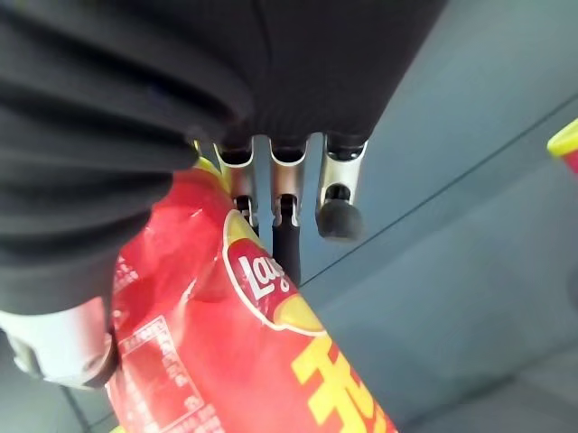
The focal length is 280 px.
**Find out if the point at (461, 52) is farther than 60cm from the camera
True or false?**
false

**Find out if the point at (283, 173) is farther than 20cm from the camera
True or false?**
false

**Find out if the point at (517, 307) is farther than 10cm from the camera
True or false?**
true

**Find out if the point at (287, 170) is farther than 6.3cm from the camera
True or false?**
true

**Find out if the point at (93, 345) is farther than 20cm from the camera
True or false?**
false

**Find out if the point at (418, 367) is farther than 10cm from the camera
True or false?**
true

